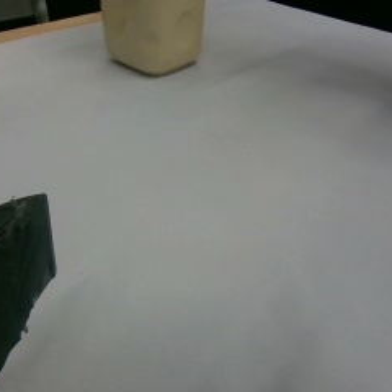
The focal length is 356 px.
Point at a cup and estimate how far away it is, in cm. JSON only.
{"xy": [154, 33], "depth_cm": 32.6}
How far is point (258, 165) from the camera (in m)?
0.258
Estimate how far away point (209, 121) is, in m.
0.301
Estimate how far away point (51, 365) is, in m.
0.145
